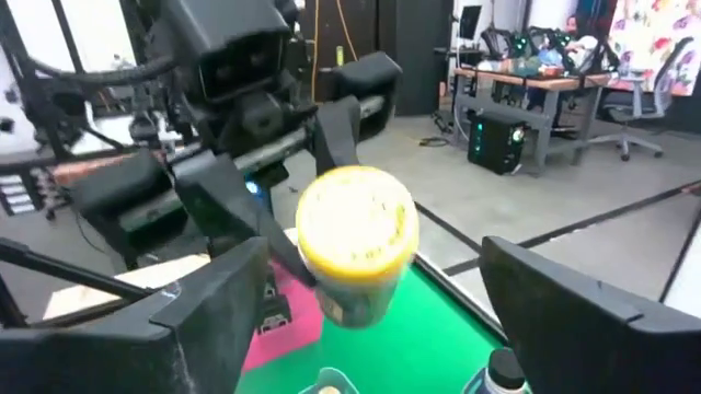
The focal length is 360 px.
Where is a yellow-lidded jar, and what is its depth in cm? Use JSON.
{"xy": [356, 209], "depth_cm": 14.3}
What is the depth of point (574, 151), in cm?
380.8
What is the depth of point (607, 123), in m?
4.355
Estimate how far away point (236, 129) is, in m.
0.196
